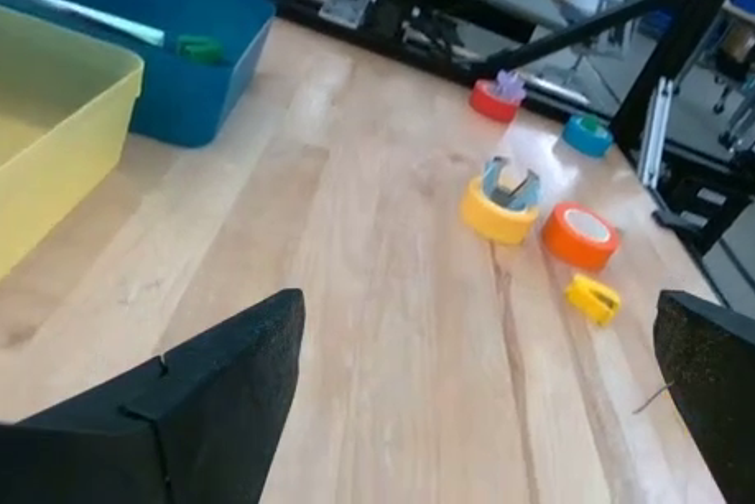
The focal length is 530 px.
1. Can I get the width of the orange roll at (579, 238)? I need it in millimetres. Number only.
59
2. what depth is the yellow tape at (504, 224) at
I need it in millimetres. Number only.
419
